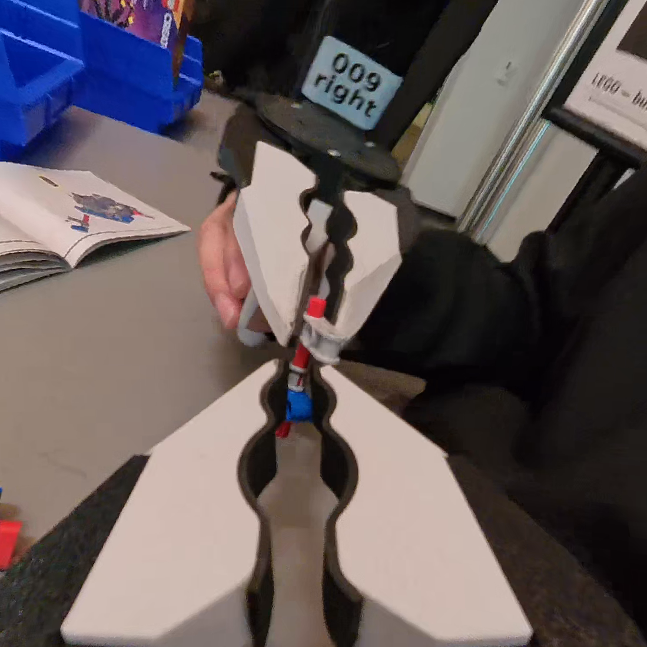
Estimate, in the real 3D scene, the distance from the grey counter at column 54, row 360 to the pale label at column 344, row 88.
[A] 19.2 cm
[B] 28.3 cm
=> [A]
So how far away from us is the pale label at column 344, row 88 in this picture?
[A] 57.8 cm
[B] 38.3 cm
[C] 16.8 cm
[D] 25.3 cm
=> [D]
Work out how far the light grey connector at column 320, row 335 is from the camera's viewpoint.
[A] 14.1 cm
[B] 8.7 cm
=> [A]
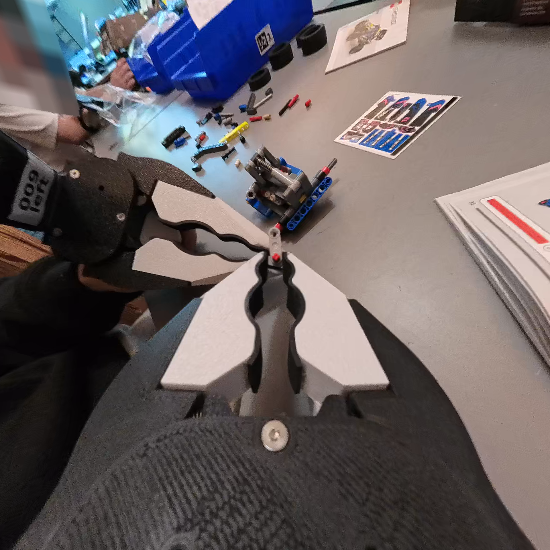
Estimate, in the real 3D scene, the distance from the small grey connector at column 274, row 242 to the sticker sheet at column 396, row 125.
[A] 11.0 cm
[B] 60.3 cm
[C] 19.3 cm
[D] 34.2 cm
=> [C]
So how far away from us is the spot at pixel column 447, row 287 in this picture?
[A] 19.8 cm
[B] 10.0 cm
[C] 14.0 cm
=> [C]
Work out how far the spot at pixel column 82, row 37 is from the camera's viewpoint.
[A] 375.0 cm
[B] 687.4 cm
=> [A]
